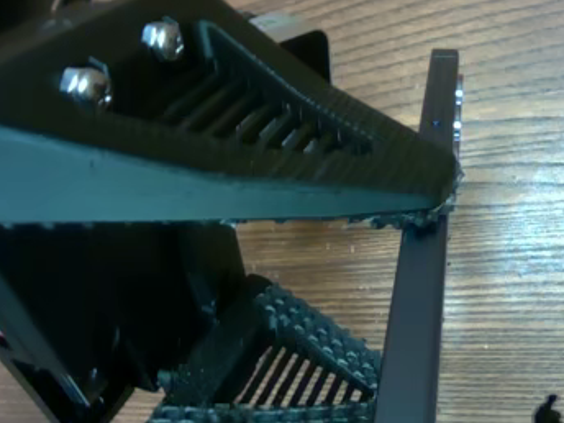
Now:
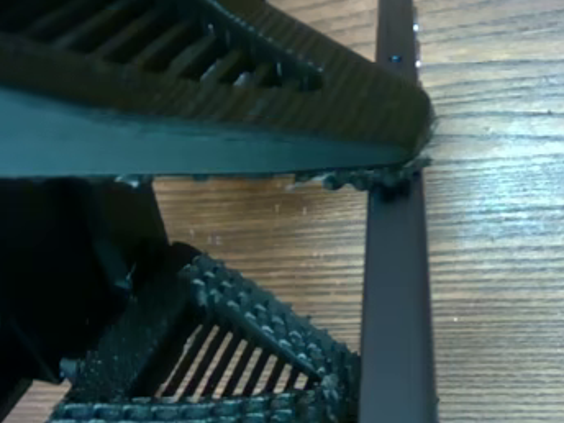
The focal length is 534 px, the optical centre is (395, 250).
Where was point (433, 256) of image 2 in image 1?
[465, 289]
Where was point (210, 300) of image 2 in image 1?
[280, 324]
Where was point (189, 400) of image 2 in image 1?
[261, 408]
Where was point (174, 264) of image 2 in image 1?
[250, 293]
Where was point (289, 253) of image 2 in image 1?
[338, 286]
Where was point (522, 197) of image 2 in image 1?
[545, 237]
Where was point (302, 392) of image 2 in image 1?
[357, 404]
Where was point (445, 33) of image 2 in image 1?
[476, 94]
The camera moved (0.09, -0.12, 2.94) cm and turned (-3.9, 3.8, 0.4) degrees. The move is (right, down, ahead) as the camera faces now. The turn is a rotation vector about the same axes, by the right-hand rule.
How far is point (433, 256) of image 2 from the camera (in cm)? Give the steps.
Same point in image 1: (465, 289)
Lens distortion: small
Corrected for the turn = (465, 289) rotated by (3.9, -3.8, -0.4) degrees = (429, 252)
Parallax in x = 429 - 433 = -4 px, too small to triangulate
Depth ~ 22.5 cm
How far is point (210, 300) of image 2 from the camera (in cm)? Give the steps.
Same point in image 1: (280, 324)
Lens distortion: small
Corrected for the turn = (280, 324) rotated by (3.9, -3.8, -0.4) degrees = (244, 289)
Parallax in x = 244 - 210 = 34 px
Pixels from centre = 244 - 395 = -151 px
Depth = (focal length * move right - pixels from centre * move ahead) / parallax = (534 * 0.09 - (-151) * 2.94) / 34 = (48.06 - (-443.94)) / 34 = 492 / 34 = 14.5 cm
